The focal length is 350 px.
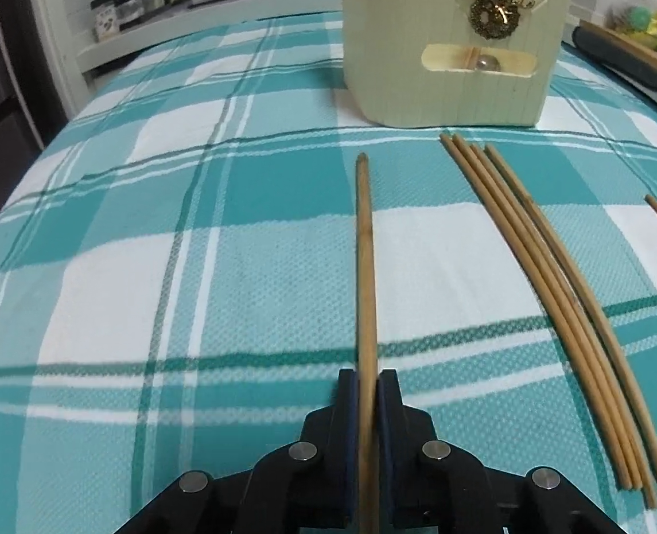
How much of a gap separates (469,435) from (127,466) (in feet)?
0.427

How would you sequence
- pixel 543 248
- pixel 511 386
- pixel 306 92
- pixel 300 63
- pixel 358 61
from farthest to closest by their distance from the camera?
pixel 300 63 → pixel 306 92 → pixel 358 61 → pixel 543 248 → pixel 511 386

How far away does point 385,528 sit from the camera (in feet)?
0.293

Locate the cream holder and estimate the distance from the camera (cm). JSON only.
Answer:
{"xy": [446, 56], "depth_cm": 19.9}

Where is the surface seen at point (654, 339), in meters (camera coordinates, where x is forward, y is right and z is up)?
(0.118, 0.162, -0.034)

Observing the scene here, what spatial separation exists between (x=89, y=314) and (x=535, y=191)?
26.6 centimetres

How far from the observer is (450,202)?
0.184 m

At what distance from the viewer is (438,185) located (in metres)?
0.195

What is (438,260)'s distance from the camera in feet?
0.521

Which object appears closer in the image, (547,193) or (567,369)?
(567,369)

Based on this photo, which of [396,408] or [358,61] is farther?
[358,61]

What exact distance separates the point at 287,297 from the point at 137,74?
51.5 centimetres

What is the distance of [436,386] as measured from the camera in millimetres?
121

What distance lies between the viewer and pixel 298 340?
0.453 ft

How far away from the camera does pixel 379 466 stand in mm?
103

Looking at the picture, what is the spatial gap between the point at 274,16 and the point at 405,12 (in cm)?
53.4

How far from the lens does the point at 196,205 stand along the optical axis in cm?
19.9

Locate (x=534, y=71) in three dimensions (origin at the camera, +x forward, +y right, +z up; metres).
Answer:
(0.207, 0.151, 0.154)
